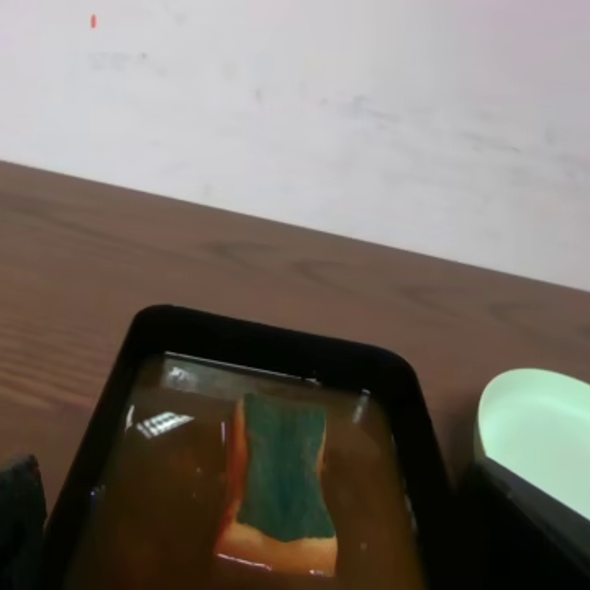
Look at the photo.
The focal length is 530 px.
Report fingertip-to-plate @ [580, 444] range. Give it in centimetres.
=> 34.2
